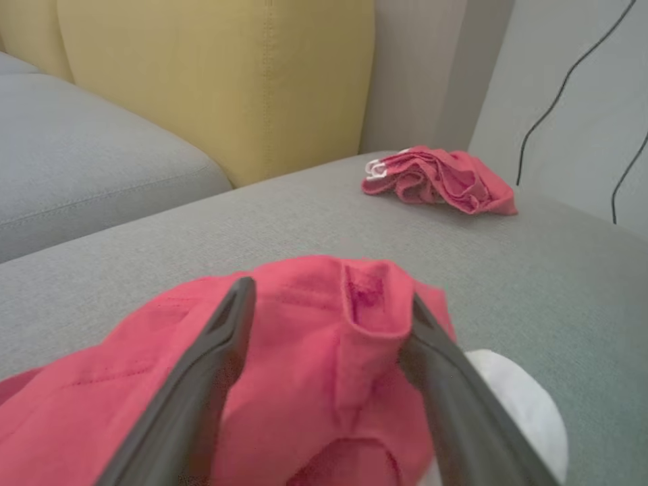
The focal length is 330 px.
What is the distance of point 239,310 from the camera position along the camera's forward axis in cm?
8.7

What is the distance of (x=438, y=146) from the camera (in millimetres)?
747

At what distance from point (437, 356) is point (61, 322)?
250mm

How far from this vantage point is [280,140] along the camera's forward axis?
61.7 centimetres

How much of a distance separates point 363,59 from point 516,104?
39.8 centimetres

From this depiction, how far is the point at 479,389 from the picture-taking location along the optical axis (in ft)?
0.213

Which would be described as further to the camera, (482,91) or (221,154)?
(482,91)

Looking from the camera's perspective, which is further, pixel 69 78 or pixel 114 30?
pixel 69 78

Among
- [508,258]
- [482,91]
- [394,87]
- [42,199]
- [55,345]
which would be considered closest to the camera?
[55,345]

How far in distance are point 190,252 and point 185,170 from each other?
33.3 centimetres

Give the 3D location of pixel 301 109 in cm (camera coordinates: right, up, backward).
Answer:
(-4.1, 24.5, -61.0)

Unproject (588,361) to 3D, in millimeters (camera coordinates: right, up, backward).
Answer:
(201, -90, -242)

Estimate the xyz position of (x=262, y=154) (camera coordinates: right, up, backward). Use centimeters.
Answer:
(-11.4, 16.5, -62.4)

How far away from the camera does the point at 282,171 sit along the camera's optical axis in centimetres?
65.0

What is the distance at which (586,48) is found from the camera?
26.26 inches

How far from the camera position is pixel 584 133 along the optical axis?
0.714 m

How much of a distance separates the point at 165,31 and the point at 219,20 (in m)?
0.192

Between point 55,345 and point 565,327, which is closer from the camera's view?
point 55,345

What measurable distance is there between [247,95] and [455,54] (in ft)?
1.305

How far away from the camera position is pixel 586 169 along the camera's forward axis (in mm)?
729

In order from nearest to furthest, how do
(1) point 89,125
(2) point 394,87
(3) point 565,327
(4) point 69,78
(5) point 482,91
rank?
(3) point 565,327 → (1) point 89,125 → (2) point 394,87 → (5) point 482,91 → (4) point 69,78

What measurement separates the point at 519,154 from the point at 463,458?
918mm

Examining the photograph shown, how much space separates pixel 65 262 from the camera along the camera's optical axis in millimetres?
276
